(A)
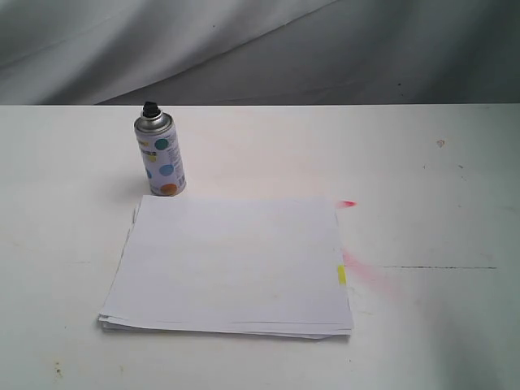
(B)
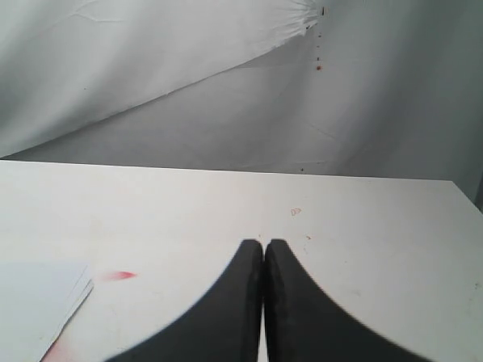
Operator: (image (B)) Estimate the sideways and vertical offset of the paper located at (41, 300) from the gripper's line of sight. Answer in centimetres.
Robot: Left: 20.8 cm, then down: 17.3 cm.
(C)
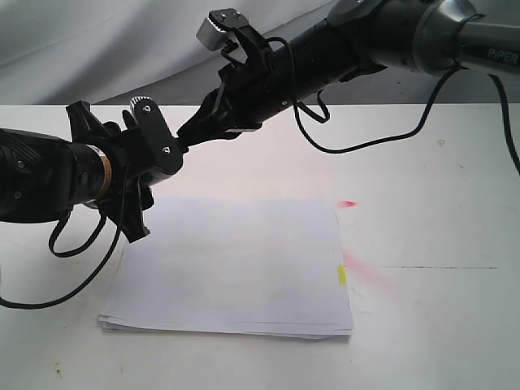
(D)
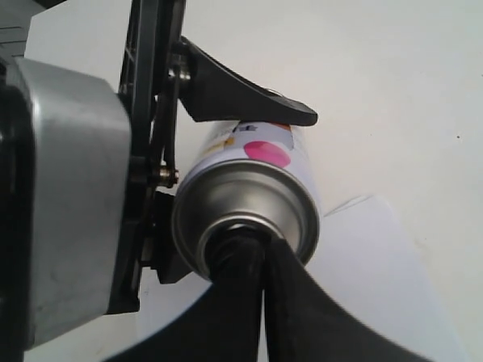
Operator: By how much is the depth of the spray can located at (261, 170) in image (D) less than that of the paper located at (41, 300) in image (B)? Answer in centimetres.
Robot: 24.8 cm.
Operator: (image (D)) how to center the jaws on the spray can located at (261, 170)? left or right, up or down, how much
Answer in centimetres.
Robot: Left: 0.0 cm, then up: 2.7 cm.
